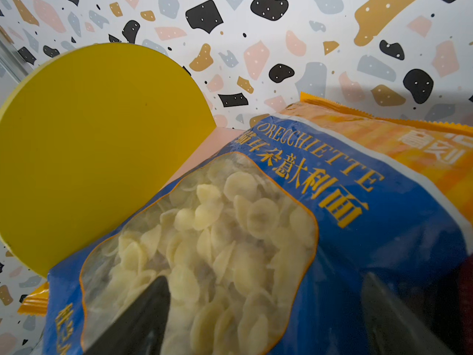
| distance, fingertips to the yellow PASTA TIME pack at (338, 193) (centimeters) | 6.1 |
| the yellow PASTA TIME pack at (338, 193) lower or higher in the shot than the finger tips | higher |
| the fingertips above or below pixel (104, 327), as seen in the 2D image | above |
